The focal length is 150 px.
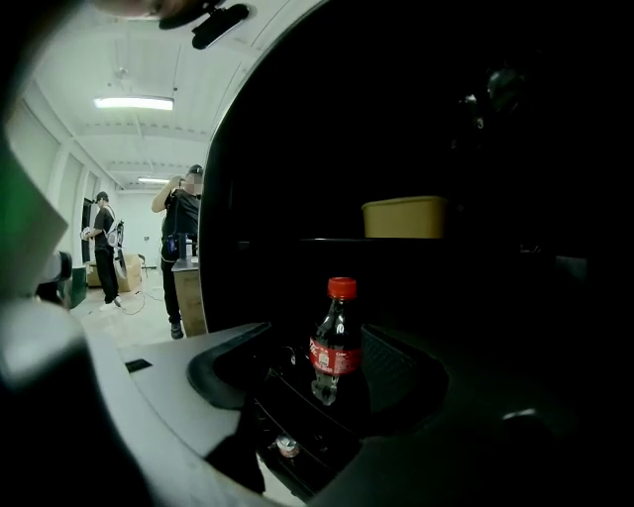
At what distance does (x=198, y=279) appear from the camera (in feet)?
2.04

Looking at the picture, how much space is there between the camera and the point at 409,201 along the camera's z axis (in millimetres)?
130

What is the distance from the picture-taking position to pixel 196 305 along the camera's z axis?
2.006 feet

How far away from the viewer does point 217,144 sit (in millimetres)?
166

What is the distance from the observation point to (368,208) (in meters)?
0.17

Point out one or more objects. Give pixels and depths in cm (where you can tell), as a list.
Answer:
- soda bottle (335, 341)
- yellowish tub (404, 216): 13.7 cm

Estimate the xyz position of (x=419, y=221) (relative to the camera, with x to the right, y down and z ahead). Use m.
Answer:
(0.097, -0.028, 0.127)

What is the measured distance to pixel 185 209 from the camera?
3.452ft

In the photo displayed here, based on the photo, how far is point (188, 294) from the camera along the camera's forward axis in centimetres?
58.5

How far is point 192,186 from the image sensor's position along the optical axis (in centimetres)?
106.8
